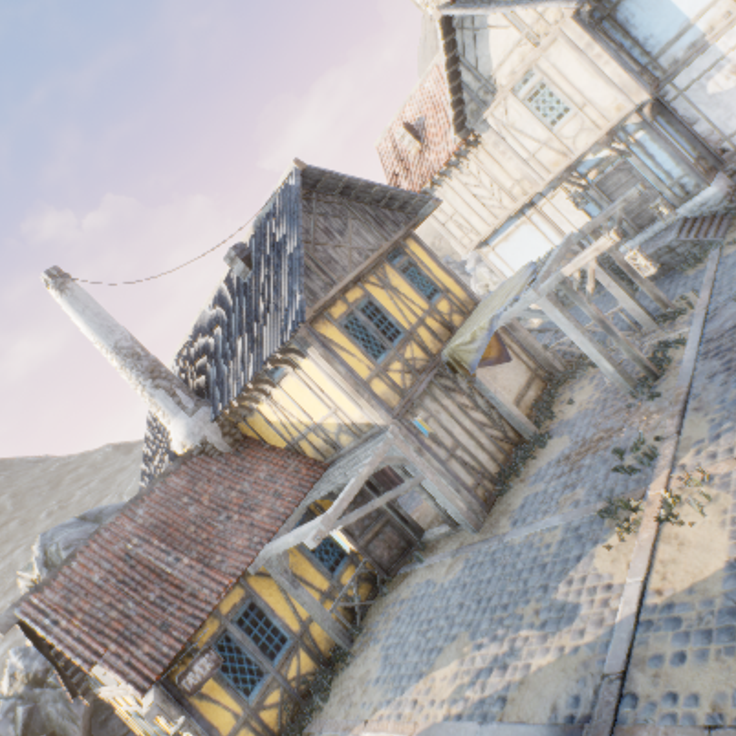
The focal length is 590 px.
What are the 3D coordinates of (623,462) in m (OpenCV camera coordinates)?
(4.46, 1.66, 11.12)

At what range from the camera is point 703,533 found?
325 inches

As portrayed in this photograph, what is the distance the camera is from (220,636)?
471 inches

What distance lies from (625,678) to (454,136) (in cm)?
1637

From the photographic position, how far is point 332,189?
15.1 meters

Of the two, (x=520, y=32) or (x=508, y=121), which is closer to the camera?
(x=520, y=32)

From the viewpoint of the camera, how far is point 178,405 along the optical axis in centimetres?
1554

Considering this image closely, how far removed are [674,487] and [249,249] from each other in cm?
1092

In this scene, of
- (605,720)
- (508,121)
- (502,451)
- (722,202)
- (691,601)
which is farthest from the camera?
(508,121)

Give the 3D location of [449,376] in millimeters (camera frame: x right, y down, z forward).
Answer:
(1914, 178, 14865)

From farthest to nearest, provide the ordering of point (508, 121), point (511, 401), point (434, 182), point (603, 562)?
point (434, 182), point (508, 121), point (511, 401), point (603, 562)

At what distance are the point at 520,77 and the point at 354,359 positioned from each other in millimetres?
10661

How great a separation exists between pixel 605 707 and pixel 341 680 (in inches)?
263

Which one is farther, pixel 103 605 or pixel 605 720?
pixel 103 605

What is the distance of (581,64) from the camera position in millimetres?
16938

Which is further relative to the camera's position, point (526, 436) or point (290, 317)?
point (526, 436)

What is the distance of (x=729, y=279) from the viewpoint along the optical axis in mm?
14120

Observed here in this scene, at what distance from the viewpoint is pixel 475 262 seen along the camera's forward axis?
59.1 metres

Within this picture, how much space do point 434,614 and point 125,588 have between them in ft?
21.3

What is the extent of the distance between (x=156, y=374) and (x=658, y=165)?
15.3 meters

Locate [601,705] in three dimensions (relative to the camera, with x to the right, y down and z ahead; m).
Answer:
(2.59, 3.82, 7.09)

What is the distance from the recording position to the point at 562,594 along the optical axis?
9.33 meters

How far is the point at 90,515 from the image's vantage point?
71.1 ft
